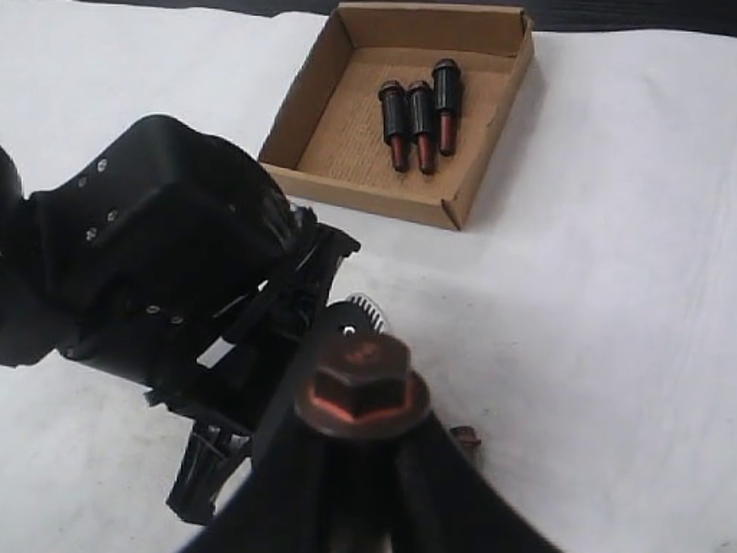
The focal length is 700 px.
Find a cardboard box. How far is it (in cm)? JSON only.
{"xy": [326, 154], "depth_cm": 53.7}
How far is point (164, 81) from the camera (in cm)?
65.5
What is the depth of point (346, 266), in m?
0.487
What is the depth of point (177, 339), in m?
0.292
